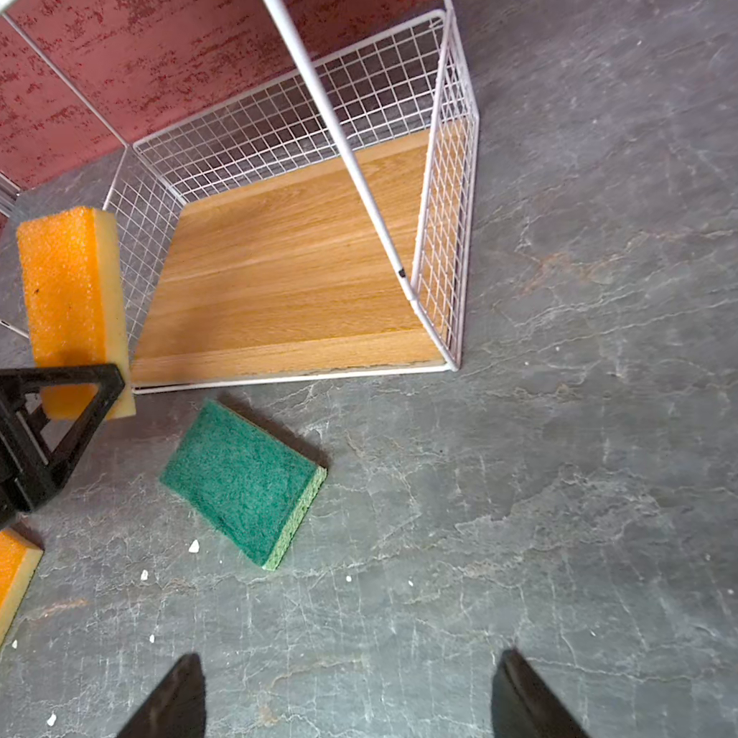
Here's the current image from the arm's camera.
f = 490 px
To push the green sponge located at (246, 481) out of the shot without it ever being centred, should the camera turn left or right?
right
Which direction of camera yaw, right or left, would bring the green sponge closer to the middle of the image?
left
